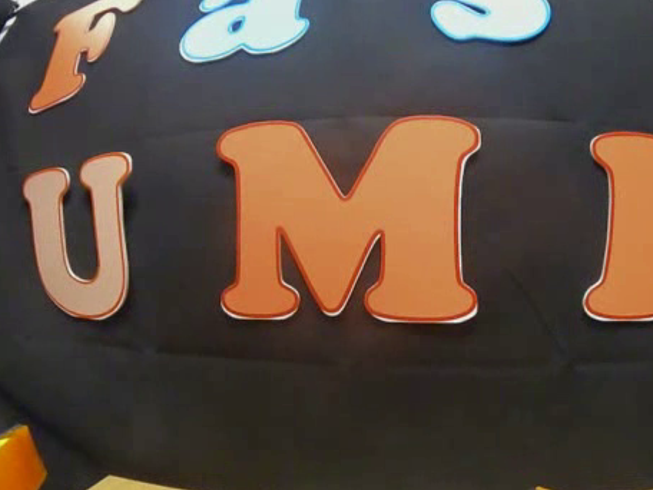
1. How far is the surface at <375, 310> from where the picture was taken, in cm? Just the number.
60.1
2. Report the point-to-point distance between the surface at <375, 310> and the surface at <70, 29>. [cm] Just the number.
87.2
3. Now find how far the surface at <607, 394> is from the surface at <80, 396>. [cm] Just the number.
92.2
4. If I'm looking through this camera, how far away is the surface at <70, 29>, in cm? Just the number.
73.4
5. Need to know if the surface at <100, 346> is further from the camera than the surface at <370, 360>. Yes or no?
Yes.
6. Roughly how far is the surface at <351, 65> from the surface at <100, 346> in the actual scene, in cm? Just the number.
64.7
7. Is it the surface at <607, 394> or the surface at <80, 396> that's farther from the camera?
surface at <80, 396>
